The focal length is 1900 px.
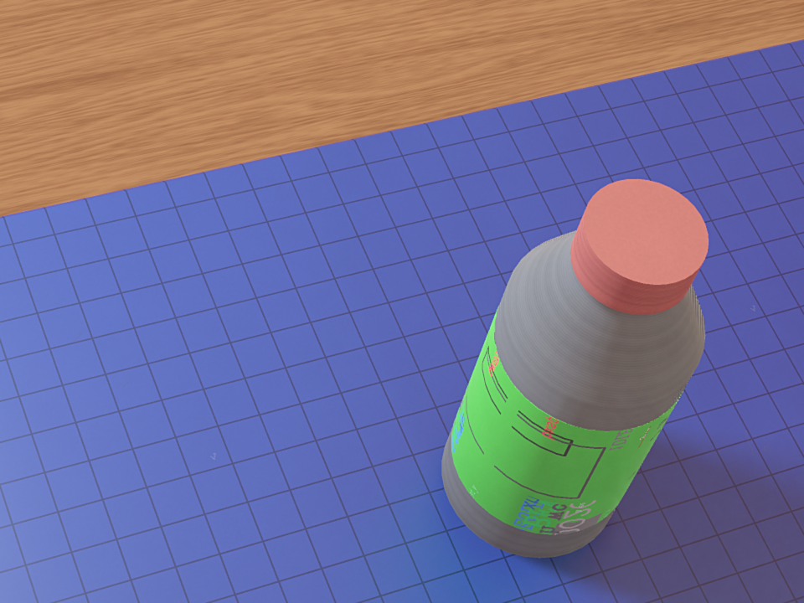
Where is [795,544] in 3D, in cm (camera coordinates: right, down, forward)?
(11.3, 7.0, 54.5)

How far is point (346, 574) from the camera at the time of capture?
517mm

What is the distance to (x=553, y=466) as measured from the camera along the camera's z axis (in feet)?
1.594

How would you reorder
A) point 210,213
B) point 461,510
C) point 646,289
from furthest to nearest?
point 210,213 > point 461,510 > point 646,289

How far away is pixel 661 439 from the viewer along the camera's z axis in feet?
1.828

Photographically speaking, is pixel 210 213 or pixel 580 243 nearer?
pixel 580 243

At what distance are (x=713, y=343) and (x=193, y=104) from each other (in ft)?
3.650

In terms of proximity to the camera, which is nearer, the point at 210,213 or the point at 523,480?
the point at 523,480

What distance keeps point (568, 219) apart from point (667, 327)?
0.485ft

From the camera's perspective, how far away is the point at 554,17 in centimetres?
176.7

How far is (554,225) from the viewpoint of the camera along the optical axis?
594 millimetres

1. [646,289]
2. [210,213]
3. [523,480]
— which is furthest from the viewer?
[210,213]

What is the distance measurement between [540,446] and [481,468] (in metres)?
0.031

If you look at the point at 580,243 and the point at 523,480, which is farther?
the point at 523,480

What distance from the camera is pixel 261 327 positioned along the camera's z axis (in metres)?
0.555

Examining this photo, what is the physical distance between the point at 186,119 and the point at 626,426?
120.2 centimetres

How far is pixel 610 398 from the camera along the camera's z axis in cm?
45.7

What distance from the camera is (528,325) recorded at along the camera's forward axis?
1.511ft

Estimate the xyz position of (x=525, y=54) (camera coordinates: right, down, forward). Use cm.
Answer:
(11.3, -22.6, 173.6)

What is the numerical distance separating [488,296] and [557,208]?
42 mm

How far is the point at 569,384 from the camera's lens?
457 millimetres

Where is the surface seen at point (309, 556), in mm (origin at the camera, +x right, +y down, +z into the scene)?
(-25, 70, 518)

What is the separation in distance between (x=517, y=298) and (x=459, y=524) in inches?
3.61
